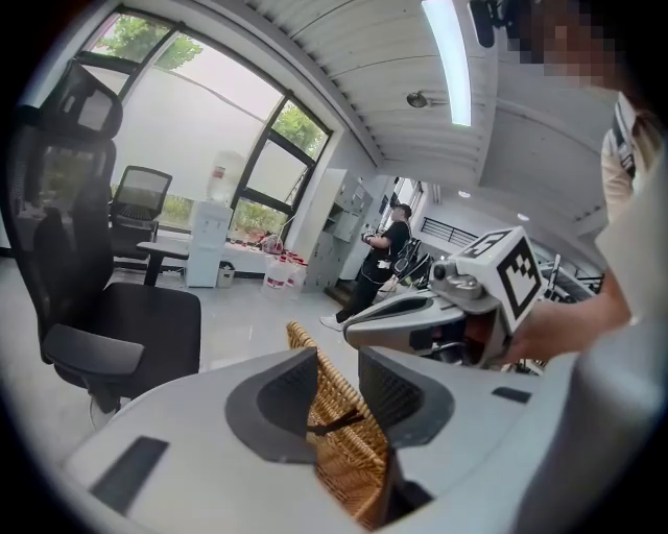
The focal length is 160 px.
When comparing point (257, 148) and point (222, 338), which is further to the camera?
point (257, 148)

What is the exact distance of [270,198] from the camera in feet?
6.806

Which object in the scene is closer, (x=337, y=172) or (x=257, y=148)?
(x=257, y=148)

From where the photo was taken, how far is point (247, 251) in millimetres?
1858

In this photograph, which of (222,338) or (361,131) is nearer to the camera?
(222,338)

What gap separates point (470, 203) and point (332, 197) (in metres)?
7.641

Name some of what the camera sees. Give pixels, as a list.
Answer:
- wicker lid (344, 443)

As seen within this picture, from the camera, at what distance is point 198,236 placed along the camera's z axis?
3.769 ft

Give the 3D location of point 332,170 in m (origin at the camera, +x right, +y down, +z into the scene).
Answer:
(-0.053, -1.419, 2.078)

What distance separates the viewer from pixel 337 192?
1.996 metres

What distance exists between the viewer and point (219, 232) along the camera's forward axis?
1275 mm

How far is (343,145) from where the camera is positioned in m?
2.189

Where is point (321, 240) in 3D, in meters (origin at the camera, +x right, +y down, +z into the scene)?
(-0.198, -0.383, 2.186)

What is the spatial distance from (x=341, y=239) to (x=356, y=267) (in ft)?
3.214

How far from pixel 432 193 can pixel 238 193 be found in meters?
7.501

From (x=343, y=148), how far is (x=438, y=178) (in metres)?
1.735

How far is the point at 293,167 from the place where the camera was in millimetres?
2123

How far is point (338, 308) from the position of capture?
242.3 centimetres
